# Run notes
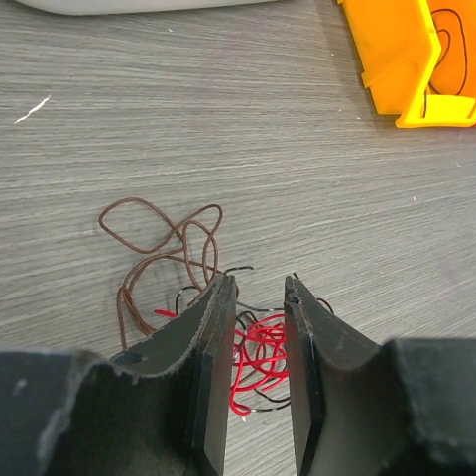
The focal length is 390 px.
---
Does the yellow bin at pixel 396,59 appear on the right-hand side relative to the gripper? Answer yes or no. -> Yes
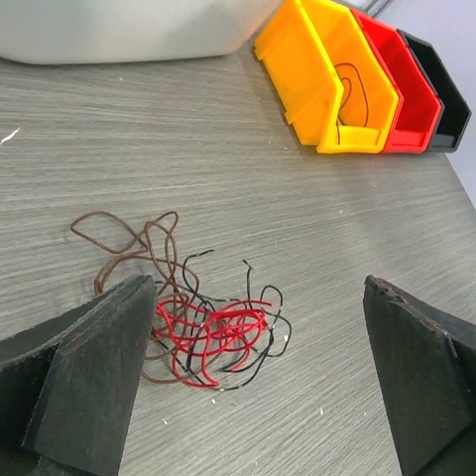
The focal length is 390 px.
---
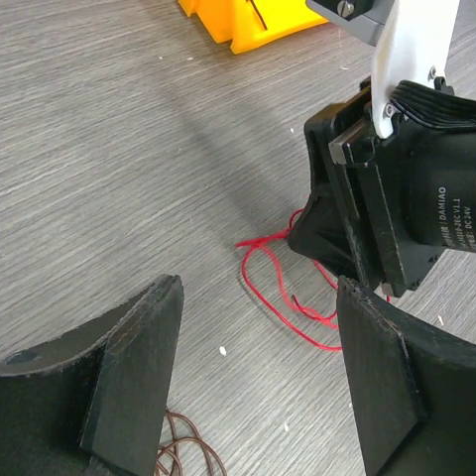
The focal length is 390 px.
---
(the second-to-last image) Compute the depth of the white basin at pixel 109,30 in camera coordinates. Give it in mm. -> It's 265mm away.
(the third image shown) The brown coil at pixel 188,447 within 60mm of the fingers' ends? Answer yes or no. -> No
